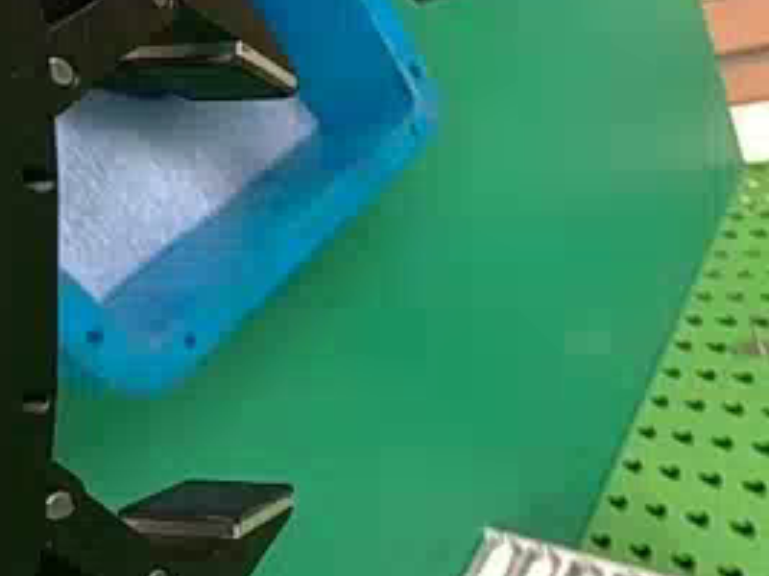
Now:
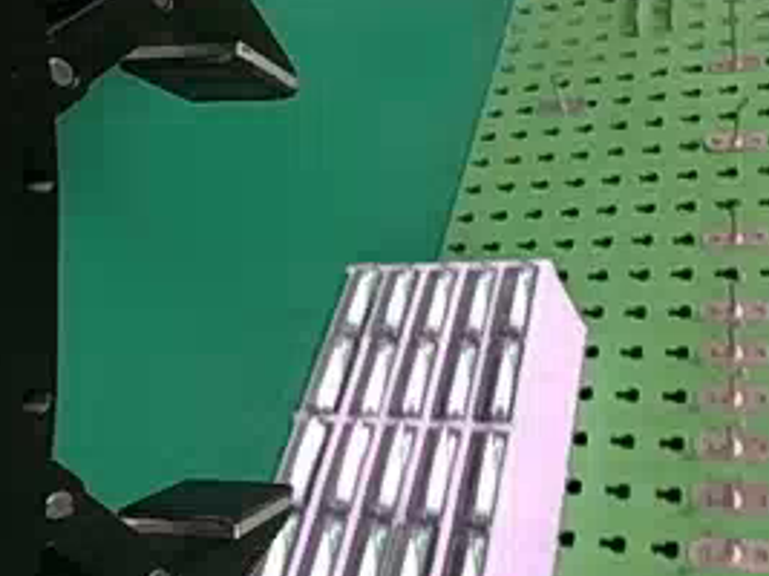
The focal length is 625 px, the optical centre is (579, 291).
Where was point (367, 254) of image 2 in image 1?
[512, 513]
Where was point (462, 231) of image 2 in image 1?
[627, 482]
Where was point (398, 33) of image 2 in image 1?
[590, 269]
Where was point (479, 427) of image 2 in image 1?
out of view
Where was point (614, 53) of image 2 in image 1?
out of view
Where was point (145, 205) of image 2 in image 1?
[275, 478]
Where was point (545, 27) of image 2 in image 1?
[750, 254]
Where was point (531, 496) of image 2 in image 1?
out of view
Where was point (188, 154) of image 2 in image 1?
[336, 418]
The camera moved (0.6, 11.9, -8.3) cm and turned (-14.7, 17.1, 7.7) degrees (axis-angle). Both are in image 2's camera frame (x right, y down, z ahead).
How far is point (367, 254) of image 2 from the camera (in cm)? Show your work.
Same point in image 1: (512, 513)
Lens distortion: small
Corrected for the turn = (512, 513) rotated by (14.7, -17.1, -7.7) degrees = (342, 373)
Parallax in y = 373 - 254 = 119 px
Pixels from centre = 373 - 291 = 82 px
Depth = (focal length * move down - pixels from centre * move ahead) / parallax = (625 * 11.9 - 82 * (-8.3)) / 119 = (7437.5 - (-680.6)) / 119 = 8118.1 / 119 = 68.2 cm
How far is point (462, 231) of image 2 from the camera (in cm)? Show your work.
Same point in image 1: (627, 482)
Lens distortion: small
Corrected for the turn = (627, 482) rotated by (14.7, -17.1, -7.7) degrees = (454, 322)
Parallax in y = 322 - 231 = 91 px
Pixels from centre = 322 - 291 = 31 px
Depth = (focal length * move down - pixels from centre * move ahead) / parallax = (625 * 11.9 - 31 * (-8.3)) / 91 = (7437.5 - (-257.3)) / 91 = 7694.8 / 91 = 84.6 cm
